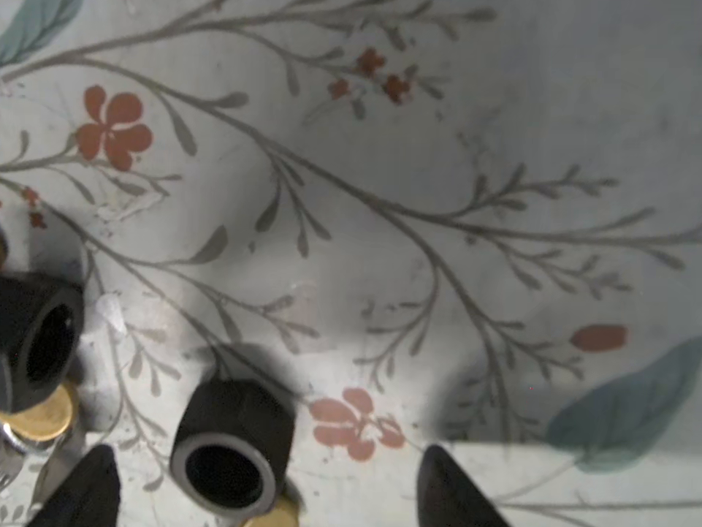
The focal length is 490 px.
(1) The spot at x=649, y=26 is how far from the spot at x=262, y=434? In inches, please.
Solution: 3.6
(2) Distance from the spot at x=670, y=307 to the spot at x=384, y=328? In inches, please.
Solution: 1.8
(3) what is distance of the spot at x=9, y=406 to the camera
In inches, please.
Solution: 3.4
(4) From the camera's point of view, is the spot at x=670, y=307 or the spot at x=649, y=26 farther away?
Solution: spot at x=670, y=307
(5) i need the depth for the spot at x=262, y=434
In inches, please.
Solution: 4.0
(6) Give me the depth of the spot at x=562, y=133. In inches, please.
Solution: 3.2
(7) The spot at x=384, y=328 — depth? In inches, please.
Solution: 3.9
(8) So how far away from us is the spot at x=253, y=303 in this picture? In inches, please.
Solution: 3.9
